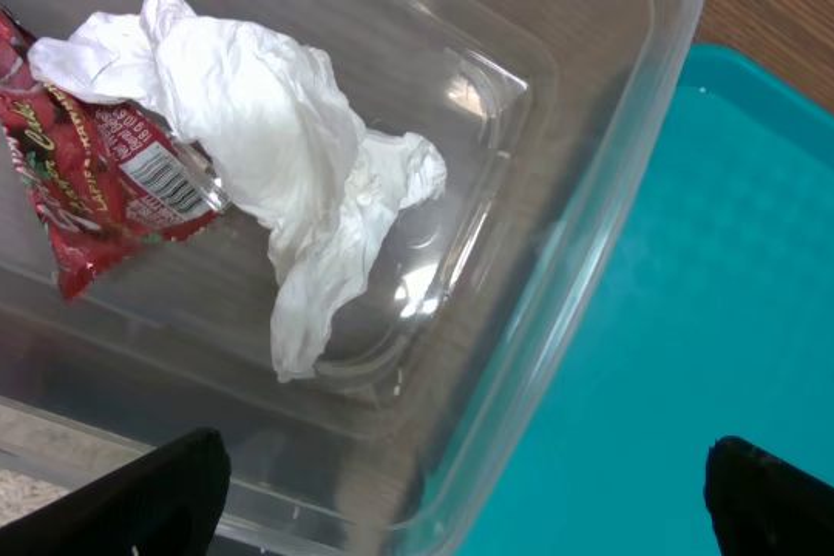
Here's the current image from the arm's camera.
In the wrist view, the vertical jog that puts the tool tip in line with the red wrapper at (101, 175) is 1.2 in up.
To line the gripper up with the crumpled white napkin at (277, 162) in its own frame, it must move 1.4 in up.
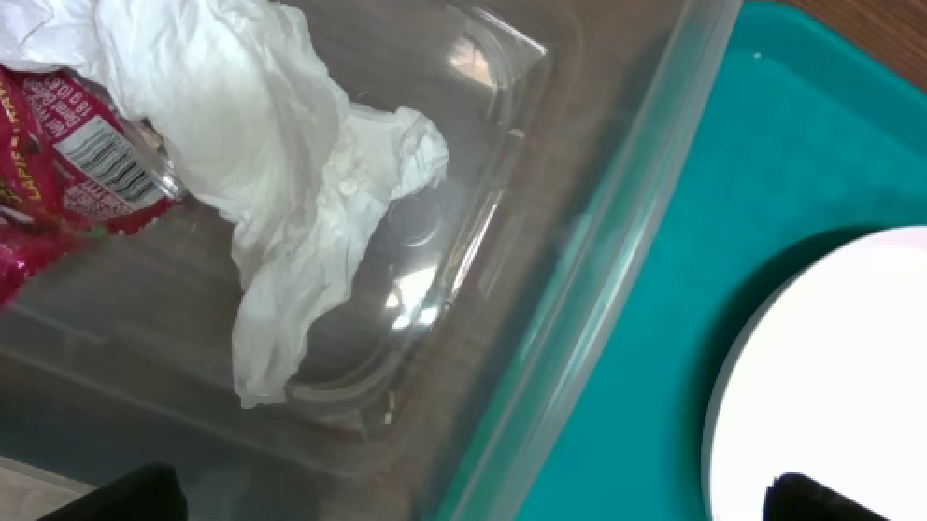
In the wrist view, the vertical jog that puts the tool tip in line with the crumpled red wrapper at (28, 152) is 1.2 in up.
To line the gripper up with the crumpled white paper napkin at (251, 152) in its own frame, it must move 1.3 in up.
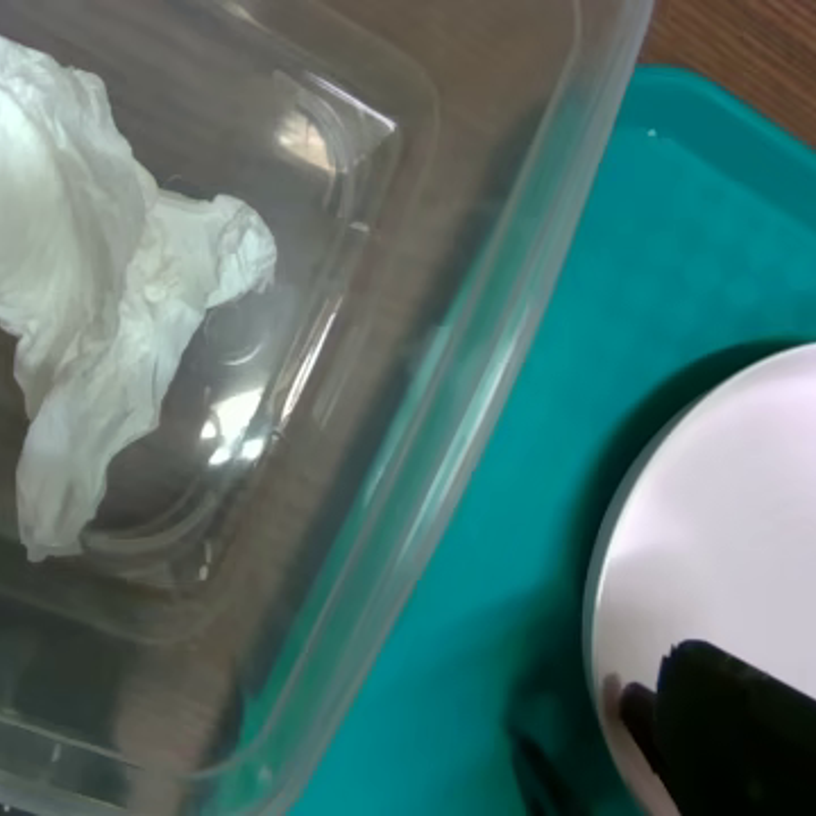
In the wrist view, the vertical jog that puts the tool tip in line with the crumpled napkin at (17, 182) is 1.8 in up.
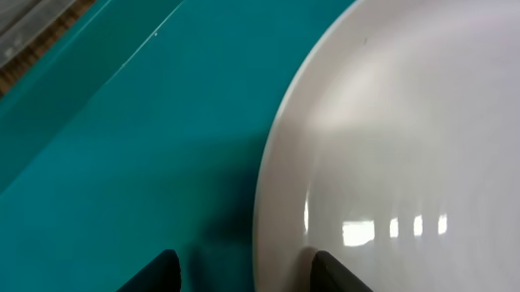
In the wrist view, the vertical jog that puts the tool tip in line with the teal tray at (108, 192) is 0.4 in up.
